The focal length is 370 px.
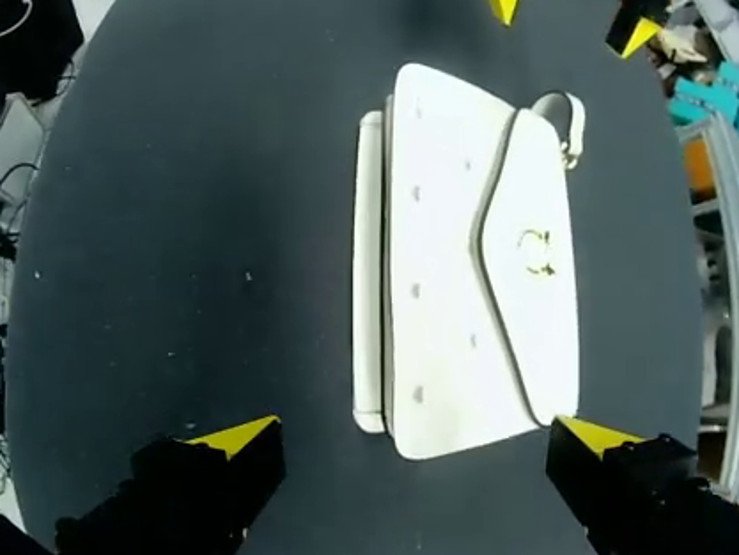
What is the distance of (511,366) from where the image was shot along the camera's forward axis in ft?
0.60

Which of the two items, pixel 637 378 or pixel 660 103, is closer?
pixel 637 378

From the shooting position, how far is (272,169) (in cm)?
21.4

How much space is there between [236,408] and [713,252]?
1.58 meters

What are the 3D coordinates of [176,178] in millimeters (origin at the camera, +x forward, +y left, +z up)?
(195, 115, 58)

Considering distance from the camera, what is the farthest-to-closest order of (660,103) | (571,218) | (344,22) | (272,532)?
(660,103), (571,218), (344,22), (272,532)

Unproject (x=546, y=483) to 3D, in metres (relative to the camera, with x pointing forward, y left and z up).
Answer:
(0.239, -0.135, -0.163)

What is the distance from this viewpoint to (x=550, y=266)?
0.20 meters

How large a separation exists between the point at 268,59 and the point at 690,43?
3110 millimetres

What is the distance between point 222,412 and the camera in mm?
185

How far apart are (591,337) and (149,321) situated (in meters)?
0.32

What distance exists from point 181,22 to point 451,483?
0.38 m

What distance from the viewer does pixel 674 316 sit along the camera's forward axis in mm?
324

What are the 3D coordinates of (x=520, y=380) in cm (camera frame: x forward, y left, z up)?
(18.4, -8.0, -5.5)

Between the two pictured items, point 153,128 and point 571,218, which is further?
point 571,218

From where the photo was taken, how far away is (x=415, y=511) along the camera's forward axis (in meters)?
0.21

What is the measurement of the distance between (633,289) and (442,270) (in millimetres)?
254

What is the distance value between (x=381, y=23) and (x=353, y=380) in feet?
0.88

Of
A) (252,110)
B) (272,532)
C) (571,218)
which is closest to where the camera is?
(272,532)

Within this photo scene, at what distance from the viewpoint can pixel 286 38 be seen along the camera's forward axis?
22.9 centimetres

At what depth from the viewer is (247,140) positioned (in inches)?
8.33

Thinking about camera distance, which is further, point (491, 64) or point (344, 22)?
point (491, 64)

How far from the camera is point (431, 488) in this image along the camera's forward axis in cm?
21.2
